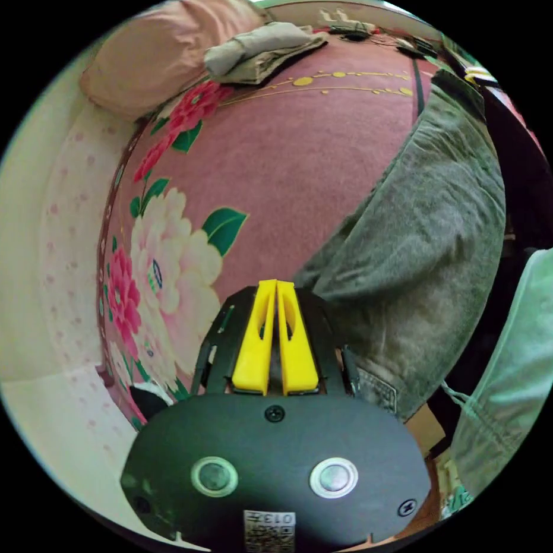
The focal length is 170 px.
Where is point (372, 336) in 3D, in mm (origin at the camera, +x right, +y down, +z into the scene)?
(184, 113, 276)

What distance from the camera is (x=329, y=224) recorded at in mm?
316

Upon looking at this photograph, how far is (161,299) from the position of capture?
569 millimetres

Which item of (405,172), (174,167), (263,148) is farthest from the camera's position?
(174,167)

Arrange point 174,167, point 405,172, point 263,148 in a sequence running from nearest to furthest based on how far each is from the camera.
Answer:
point 405,172, point 263,148, point 174,167

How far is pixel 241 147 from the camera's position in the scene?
40.4 cm

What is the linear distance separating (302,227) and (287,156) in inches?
7.56

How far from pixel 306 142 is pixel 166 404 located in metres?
1.195

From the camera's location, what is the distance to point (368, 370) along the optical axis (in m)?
0.274

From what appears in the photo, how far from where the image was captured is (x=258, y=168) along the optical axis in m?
0.380

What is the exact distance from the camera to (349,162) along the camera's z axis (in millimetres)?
293

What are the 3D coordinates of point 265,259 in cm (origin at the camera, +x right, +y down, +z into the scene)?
(-2.5, -3.9, 37.3)

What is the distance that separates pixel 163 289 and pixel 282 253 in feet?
1.645

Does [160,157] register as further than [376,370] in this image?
Yes

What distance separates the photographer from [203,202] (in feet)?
1.508

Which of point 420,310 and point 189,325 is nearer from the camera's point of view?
point 420,310

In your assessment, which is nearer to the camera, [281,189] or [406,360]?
[406,360]

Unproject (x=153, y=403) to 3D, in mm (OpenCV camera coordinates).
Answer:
(-629, 632, 554)

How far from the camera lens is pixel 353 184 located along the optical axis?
0.293 metres

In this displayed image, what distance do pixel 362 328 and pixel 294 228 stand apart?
242 millimetres

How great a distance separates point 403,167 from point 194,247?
1.890 feet

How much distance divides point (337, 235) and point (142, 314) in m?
0.907

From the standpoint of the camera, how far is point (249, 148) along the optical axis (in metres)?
0.393
